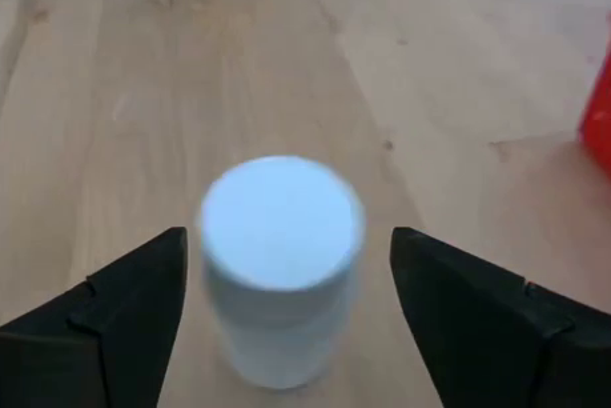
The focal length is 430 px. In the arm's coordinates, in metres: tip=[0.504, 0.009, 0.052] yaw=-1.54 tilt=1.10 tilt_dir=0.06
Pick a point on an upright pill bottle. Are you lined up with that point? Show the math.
Upright pill bottle: pixel (281, 260)
Going straight down, the gripper lands at: (286, 243)
Offset right in the image: about -0.001 m
Offset up in the image: about -0.013 m
Image right, in the arm's axes = (cos(yaw), sin(yaw)) = (cos(-1.54), sin(-1.54)) = (0.031, -1.000)
Image up, in the arm's axes = (-sin(yaw), cos(yaw)) = (1.000, 0.031)
Move = offset right * image right + offset up * image up = -0.001 * (0.031, -1.000) + (-0.013) * (1.000, 0.031) = (-0.013, 0.001) m
Goal = tip + move = (0.504, 0.009) + (-0.013, 0.001) = (0.491, 0.010) m
Distance to move = sqrt((-0.013)^2 + 0.001^2) = 0.013 m
Lined up (within 0.02 m)? 0.013 < 0.02, so yes
